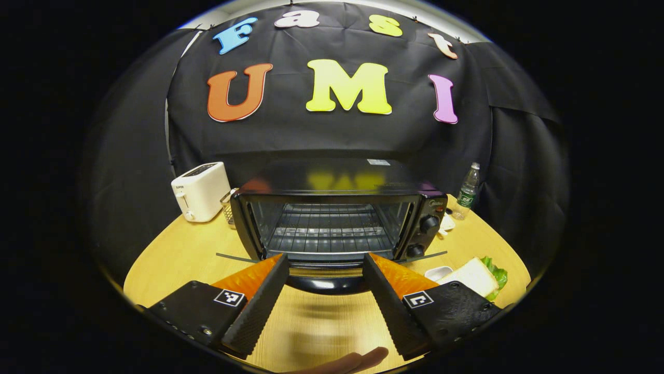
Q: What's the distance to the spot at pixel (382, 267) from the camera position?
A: Around 11.6cm.
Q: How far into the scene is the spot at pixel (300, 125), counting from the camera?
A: Around 54.9cm.
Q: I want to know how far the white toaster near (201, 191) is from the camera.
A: Around 35.8cm.
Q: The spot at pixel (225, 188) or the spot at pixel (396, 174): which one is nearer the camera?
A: The spot at pixel (396, 174).
